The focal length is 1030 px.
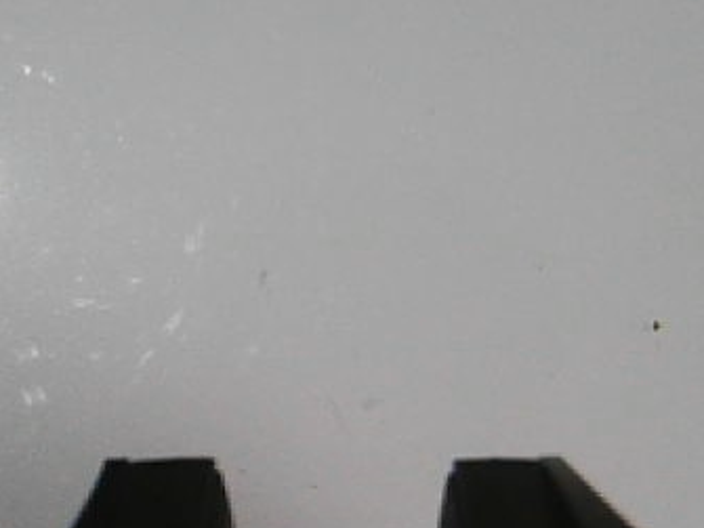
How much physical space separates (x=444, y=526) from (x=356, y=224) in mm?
296

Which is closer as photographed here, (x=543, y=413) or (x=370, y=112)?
(x=543, y=413)

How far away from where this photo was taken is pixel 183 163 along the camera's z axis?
405mm

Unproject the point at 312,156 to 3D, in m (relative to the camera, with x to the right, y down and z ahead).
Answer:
(-0.016, -0.043, 0.414)

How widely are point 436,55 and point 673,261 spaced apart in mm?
130

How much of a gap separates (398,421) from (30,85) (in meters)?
0.199

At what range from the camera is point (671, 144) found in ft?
1.438

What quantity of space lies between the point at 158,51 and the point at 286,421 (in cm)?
16.8

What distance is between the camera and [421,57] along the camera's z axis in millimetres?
444

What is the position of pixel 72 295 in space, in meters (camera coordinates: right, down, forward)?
(-0.102, 0.012, 0.374)

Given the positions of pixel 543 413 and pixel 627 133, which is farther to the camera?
pixel 627 133

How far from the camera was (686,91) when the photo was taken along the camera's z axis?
452mm

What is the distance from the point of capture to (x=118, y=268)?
0.381 metres

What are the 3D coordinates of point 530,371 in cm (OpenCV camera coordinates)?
(6.5, 3.9, 38.3)

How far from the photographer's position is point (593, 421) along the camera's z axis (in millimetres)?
377

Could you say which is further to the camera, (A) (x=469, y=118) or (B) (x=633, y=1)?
(B) (x=633, y=1)

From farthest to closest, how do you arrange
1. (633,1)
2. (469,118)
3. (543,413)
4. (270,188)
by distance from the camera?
(633,1)
(469,118)
(270,188)
(543,413)

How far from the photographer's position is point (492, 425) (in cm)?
37.1

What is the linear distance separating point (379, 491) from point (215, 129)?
0.158 metres

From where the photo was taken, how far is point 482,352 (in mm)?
384

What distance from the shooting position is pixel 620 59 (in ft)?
1.496

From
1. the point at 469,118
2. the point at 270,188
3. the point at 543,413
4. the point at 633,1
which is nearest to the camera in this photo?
the point at 543,413

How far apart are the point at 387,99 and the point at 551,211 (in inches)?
3.21
